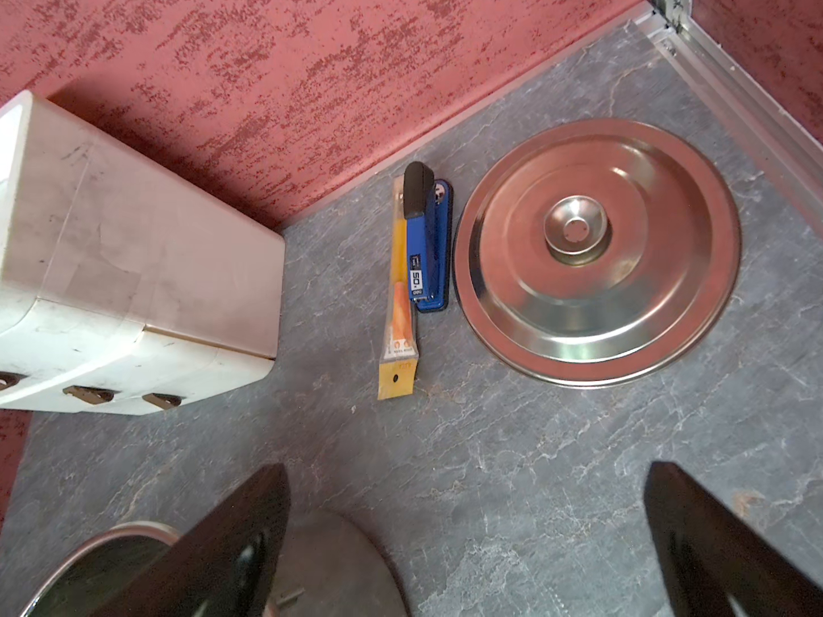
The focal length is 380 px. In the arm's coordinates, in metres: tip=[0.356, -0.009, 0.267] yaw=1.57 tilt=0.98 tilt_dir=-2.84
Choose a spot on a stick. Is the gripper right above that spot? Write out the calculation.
Stick: pixel (398, 290)
Where the gripper would land: (594, 475)
Offset right in the image ~ -0.181 m
Offset up in the image ~ 0.169 m
Image right, in the arm's axes = (cos(yaw), sin(yaw)) = (cos(1.57), sin(1.57)) = (0.001, 1.000)
Image up, in the arm's axes = (-sin(yaw), cos(yaw)) = (-1.000, 0.001)
Move = offset right * image right + offset up * image up = -0.181 * (0.001, 1.000) + 0.169 * (-1.000, 0.001) = (-0.169, -0.181) m
Goal = tip + move = (0.356, -0.009) + (-0.169, -0.181) = (0.187, -0.190) m
Distance to move = sqrt((-0.169)**2 + (-0.181)**2) = 0.248 m
Lined up (within 0.02 m)? 0.248 >= 0.02, so no
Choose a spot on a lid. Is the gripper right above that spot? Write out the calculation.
Lid: pixel (660, 219)
Where the gripper would land: (594, 475)
Offset right in the image ~ 0.084 m
Offset up in the image ~ 0.191 m
Image right, in the arm's axes = (cos(yaw), sin(yaw)) = (cos(1.57), sin(1.57)) = (0.001, 1.000)
Image up, in the arm's axes = (-sin(yaw), cos(yaw)) = (-1.000, 0.001)
Move = offset right * image right + offset up * image up = 0.084 * (0.001, 1.000) + 0.191 * (-1.000, 0.001) = (-0.191, 0.084) m
Goal = tip + move = (0.356, -0.009) + (-0.191, 0.084) = (0.165, 0.075) m
Distance to move = sqrt((-0.191)**2 + 0.084**2) = 0.209 m
Lined up (within 0.02 m)? 0.209 >= 0.02, so no
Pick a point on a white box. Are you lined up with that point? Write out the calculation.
White box: pixel (100, 266)
Where the gripper would land: (594, 475)
Offset right in the image ~ -0.370 m
Offset up in the image ~ 0.150 m
Image right, in the arm's axes = (cos(yaw), sin(yaw)) = (cos(1.57), sin(1.57)) = (0.001, 1.000)
Image up, in the arm's axes = (-sin(yaw), cos(yaw)) = (-1.000, 0.001)
Move = offset right * image right + offset up * image up = -0.370 * (0.001, 1.000) + 0.150 * (-1.000, 0.001) = (-0.150, -0.370) m
Goal = tip + move = (0.356, -0.009) + (-0.150, -0.370) = (0.206, -0.379) m
Distance to move = sqrt((-0.150)**2 + (-0.370)**2) = 0.399 m
Lined up (within 0.02 m)? 0.399 >= 0.02, so no
